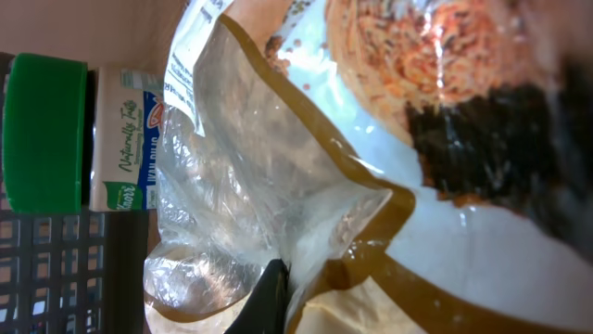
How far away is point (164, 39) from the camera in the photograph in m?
0.317

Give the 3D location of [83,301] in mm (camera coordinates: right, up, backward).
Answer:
(-226, -145, -320)

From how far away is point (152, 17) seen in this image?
37.4 cm

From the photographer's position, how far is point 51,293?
29.9 centimetres

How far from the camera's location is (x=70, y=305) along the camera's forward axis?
0.312 m

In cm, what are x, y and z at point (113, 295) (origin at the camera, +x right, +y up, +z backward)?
(-20.8, -15.0, -34.3)

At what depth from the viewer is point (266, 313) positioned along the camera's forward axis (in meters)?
0.061

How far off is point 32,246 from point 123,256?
8.6 centimetres

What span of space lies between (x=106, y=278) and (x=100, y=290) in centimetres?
1.3

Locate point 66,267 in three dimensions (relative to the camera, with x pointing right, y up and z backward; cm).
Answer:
(-23.4, -10.5, -30.5)

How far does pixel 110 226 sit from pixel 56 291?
76 mm

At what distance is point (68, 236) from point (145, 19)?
0.302 m

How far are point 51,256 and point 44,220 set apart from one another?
0.038 meters

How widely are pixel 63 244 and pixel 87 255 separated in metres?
0.026

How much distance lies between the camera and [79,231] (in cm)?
31.0

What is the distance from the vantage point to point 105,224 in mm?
327

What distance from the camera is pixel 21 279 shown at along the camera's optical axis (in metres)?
0.283

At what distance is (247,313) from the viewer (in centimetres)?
6.2
